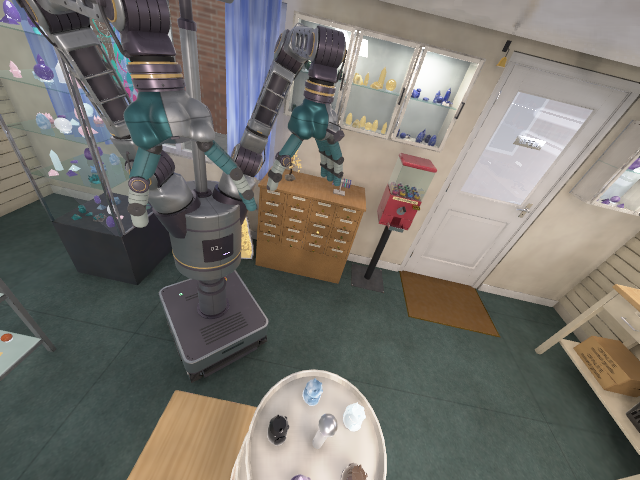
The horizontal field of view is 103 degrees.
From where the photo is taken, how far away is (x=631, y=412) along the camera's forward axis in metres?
1.727

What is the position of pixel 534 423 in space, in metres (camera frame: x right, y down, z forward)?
(1.530, 1.309, 1.810)

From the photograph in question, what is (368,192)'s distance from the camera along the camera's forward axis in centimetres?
234.7

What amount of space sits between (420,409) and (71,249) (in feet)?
9.074

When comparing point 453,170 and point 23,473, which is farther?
point 453,170

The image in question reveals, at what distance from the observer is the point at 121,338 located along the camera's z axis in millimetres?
1713

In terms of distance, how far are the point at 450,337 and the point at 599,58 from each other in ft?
7.302

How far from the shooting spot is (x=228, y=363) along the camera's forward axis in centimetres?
167.2

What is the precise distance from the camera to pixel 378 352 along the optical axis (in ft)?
6.593

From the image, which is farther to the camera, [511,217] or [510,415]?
[511,217]

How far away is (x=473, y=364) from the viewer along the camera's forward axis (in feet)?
6.871

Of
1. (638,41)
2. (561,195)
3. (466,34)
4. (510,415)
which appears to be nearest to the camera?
(638,41)

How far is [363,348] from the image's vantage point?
6.599ft

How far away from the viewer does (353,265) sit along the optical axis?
9.104ft

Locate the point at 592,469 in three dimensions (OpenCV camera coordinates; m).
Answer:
(1.770, 1.491, 1.649)

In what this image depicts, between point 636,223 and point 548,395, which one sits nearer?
point 548,395

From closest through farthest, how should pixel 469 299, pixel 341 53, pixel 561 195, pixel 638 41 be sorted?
pixel 341 53 < pixel 638 41 < pixel 561 195 < pixel 469 299

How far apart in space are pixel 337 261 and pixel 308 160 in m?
0.944

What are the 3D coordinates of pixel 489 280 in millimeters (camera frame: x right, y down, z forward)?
(1861, 445, 2786)

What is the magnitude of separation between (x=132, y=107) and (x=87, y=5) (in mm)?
184

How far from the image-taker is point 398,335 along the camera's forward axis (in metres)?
2.174

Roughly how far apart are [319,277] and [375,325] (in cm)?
67.9

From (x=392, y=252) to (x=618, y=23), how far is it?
2.019 metres
